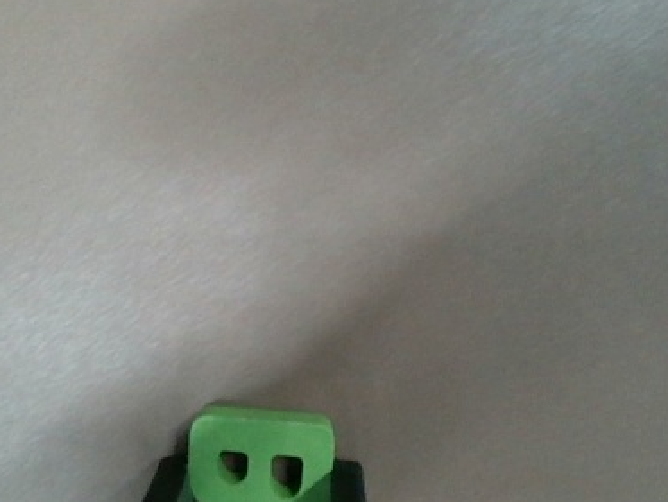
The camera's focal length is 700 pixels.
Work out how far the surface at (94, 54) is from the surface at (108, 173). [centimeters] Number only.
2.5
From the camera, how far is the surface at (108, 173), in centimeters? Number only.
14.9
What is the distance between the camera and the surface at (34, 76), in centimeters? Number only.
14.6
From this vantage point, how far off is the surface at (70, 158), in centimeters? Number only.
14.8
